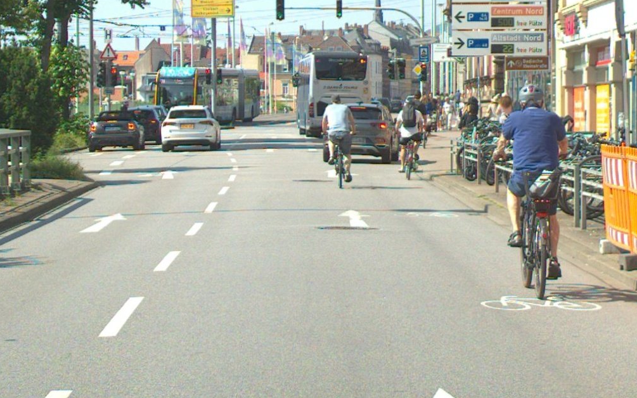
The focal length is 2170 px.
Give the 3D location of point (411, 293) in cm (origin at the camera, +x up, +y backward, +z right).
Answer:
(-79, -1848, 79)

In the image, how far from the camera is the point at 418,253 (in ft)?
78.0

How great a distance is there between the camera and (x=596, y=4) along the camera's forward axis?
59.6 m

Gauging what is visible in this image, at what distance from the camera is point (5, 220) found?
97.9ft

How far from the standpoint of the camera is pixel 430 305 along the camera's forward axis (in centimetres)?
1732

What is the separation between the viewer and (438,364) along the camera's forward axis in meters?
13.5

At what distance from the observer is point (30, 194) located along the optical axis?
36902 mm

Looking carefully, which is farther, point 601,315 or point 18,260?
point 18,260

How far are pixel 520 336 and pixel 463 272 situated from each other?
569 centimetres

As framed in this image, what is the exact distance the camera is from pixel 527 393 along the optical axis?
1216cm

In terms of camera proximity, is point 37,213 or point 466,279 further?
point 37,213

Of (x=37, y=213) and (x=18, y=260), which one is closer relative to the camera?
(x=18, y=260)

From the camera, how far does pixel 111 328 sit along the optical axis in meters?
15.6

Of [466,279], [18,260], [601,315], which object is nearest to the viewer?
[601,315]

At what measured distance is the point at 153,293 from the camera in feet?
60.4

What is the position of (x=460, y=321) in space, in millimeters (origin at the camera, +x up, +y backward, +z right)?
(-906, -16162, 1053)

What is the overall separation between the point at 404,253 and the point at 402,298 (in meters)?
5.60

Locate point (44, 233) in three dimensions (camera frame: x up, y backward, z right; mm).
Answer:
(-452, -28509, -3596)

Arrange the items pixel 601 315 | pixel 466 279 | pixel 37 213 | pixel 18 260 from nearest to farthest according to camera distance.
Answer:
pixel 601 315 < pixel 466 279 < pixel 18 260 < pixel 37 213

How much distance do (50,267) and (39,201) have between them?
43.7 feet

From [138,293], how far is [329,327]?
3.34m

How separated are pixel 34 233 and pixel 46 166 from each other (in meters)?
10.3

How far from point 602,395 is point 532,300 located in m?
5.94
